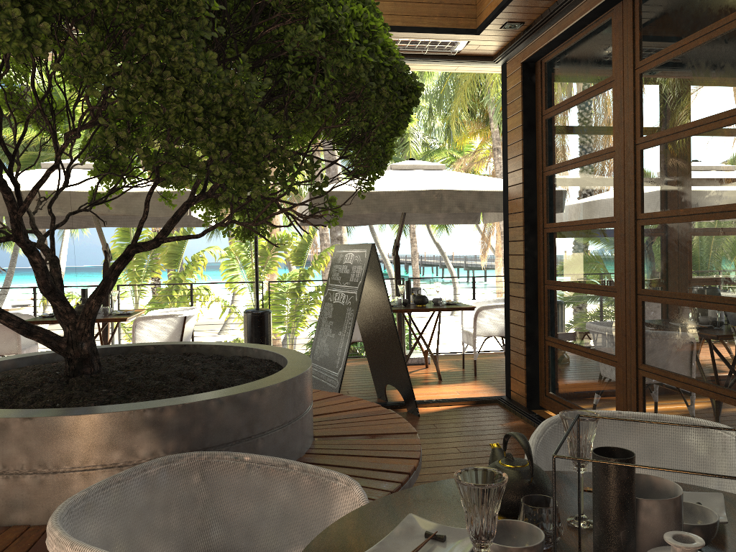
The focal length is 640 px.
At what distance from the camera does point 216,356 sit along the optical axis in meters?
3.22

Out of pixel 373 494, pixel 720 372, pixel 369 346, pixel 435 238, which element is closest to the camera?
pixel 373 494

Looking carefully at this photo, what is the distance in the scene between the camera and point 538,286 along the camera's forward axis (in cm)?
521

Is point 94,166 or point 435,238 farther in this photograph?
point 435,238

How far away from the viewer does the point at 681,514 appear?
3.41 feet

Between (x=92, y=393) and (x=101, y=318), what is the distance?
13.1ft

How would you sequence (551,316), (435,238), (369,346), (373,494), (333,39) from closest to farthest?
(333,39) < (373,494) < (551,316) < (369,346) < (435,238)

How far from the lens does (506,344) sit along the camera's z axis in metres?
5.61

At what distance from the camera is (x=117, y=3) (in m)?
1.46

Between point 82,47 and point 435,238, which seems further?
point 435,238

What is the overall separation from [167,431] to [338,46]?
132cm

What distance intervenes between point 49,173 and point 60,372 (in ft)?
3.16

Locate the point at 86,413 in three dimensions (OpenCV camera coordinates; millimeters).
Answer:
(-852, 454, 1930)

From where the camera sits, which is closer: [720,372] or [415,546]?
[415,546]

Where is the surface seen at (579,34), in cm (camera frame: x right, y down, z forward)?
(149, -162, 448)

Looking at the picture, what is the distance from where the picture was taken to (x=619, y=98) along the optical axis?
398 centimetres

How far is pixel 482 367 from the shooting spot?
7.18 m

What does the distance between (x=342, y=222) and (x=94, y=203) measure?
4751 mm

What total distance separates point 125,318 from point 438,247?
1278 inches

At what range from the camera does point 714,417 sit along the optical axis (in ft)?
10.6

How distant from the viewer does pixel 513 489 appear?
1312 mm

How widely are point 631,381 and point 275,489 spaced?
2.89m

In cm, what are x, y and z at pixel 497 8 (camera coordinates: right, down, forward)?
(89, -177, 441)
